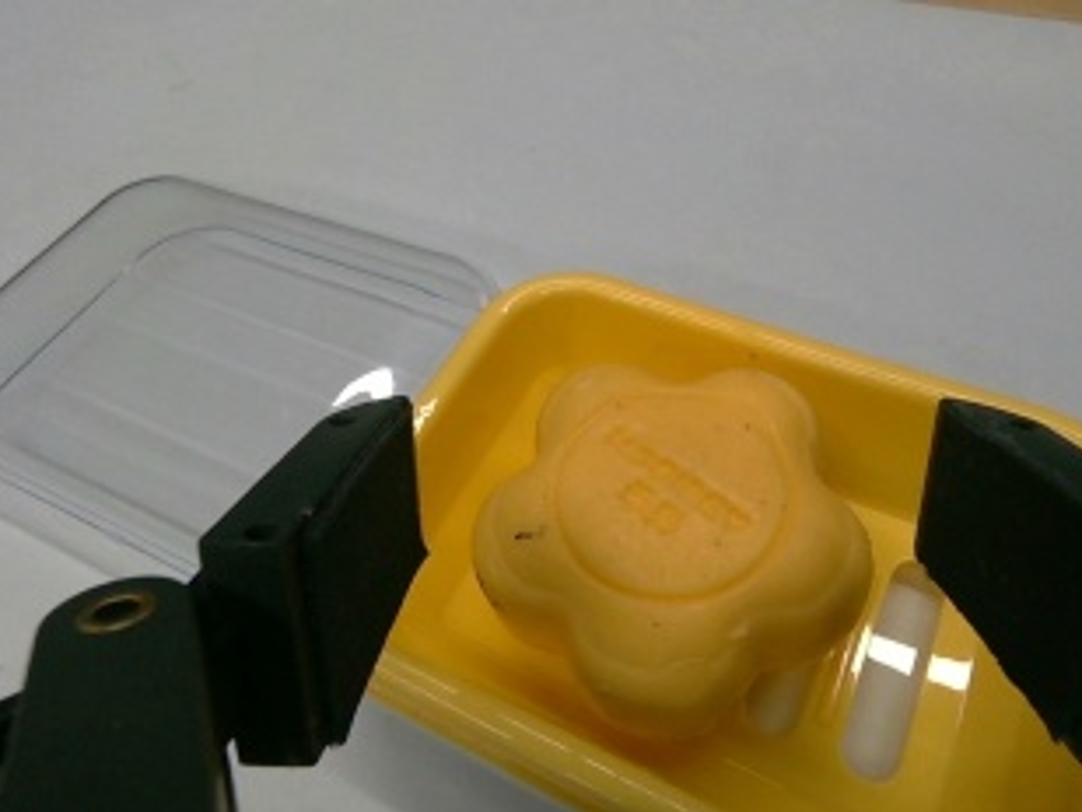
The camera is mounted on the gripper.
### If the lid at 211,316 and the orange flower-shaped soap were swept rightward together in the camera's view, which of the lid or the orange flower-shaped soap would be at the back, liable to be bumped from behind?
the lid

### Scanning this photo from bottom to top, which do you reach first, the orange flower-shaped soap or the lid?
the orange flower-shaped soap

### If the lid were shoved to the right across the picture, would it head toward the edge or the middle?
the middle

### After a quarter turn to the right, which edge would the yellow shallow rectangular plastic tray at 985,782 be closer to, the bottom or top?
bottom

### Which image half, right or left, should the arm drop a lid in so it is on the other side from the part of the yellow shallow rectangular plastic tray at 985,782?
left

